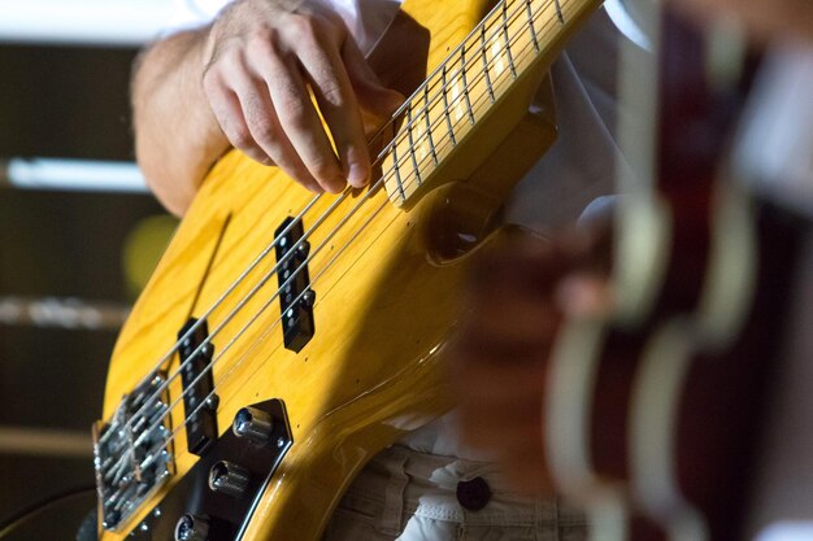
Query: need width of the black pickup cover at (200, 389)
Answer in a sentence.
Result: That'd be about 1.8 centimetres.
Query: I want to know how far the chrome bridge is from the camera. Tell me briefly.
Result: 115.1 centimetres from the camera.
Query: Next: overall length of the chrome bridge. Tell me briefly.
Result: 10.3 centimetres, roughly.
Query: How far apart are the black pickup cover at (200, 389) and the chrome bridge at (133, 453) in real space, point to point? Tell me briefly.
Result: Straight line: 7.9 centimetres.
